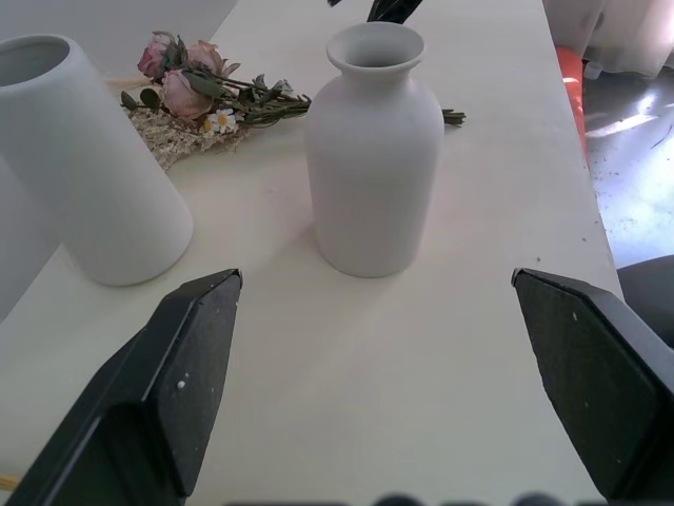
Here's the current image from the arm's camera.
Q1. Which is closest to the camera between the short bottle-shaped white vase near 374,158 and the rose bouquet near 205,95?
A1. short bottle-shaped white vase

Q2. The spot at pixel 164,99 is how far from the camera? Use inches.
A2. 12.6

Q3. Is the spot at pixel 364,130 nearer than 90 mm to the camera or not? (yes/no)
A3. No.

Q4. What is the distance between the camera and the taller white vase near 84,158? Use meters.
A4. 0.210

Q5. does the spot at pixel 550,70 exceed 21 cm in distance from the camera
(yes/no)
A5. Yes.

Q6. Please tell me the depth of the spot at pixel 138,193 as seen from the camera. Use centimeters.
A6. 24.2

